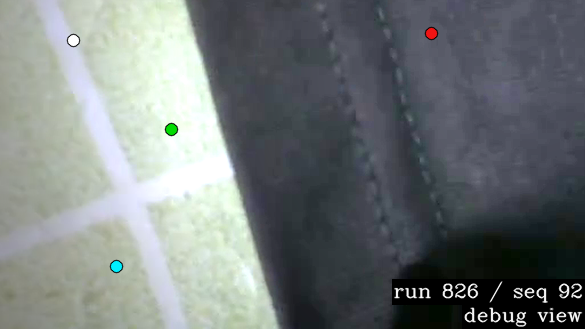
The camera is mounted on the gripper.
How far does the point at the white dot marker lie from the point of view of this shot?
4.8 inches.

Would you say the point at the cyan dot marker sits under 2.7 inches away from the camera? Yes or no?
No.

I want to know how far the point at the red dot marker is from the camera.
4.5 inches.

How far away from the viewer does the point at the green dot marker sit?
4.9 inches.

